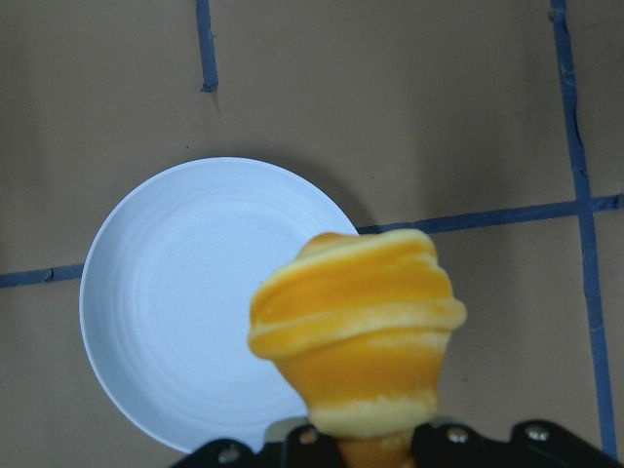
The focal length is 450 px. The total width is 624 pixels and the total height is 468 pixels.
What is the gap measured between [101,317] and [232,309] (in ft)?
0.294

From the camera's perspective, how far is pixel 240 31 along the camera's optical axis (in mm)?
319

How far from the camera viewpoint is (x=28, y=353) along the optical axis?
0.337 m

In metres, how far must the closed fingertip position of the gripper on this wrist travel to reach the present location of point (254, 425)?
0.182

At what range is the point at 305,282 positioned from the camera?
11.6 cm

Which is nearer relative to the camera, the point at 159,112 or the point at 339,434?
the point at 339,434

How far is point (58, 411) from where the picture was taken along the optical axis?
0.337m

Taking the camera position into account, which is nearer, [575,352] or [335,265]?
[335,265]

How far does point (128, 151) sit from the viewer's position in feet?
1.074

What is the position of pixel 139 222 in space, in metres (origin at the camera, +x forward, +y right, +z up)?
(0.313, -0.120, 0.008)

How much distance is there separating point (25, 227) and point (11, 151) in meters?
0.057

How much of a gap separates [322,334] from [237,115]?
0.245m

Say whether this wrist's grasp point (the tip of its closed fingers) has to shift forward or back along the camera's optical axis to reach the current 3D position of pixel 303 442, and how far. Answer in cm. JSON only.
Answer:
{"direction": "back", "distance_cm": 4.9}

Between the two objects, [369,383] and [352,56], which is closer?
[369,383]

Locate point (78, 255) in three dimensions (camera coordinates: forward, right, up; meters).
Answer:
(0.333, -0.173, -0.016)

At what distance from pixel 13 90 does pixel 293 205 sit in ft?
0.734

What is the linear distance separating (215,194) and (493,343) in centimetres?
21.8

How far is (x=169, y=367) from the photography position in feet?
1.070

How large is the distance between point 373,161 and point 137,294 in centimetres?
19.3

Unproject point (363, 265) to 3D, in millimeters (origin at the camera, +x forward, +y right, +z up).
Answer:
(115, 12, -8)

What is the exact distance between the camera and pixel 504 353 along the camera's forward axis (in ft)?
1.031

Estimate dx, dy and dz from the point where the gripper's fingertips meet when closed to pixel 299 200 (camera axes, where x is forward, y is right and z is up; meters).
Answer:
(0.150, -0.021, 0.081)

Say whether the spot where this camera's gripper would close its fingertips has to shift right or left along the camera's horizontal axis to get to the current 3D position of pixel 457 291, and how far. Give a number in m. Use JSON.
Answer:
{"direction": "right", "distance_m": 0.088}

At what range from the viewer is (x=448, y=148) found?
0.312 m

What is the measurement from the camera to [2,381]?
33.8 cm
